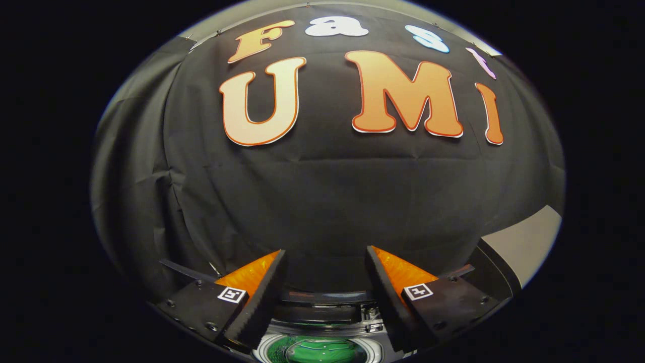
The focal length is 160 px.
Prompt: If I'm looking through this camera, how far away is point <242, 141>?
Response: 43.9 cm.

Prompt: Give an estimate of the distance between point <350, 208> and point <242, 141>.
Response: 40.5 cm.

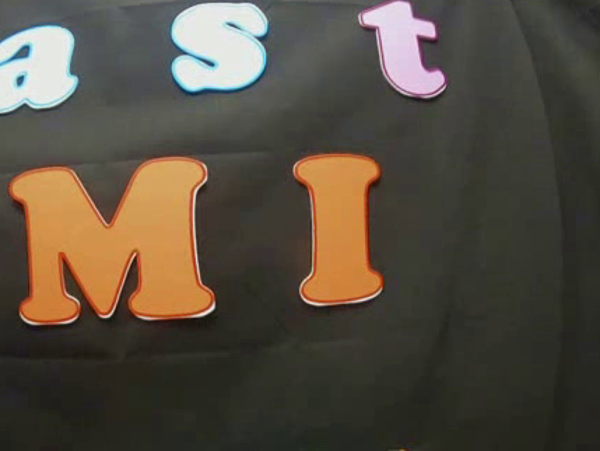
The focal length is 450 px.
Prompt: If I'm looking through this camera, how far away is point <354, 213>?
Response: 92.6 cm.

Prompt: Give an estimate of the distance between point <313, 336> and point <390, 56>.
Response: 75.3 cm.

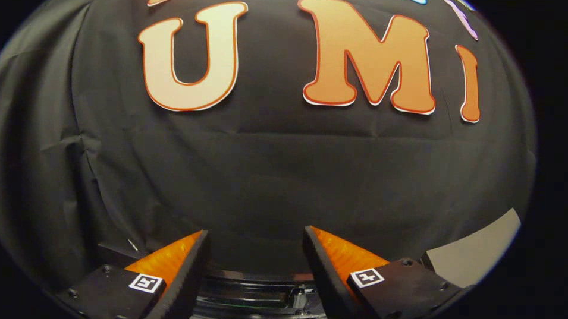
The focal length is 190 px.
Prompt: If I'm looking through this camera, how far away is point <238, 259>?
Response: 61.7 cm.

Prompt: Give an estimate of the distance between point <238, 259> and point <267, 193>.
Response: 37.9 cm.

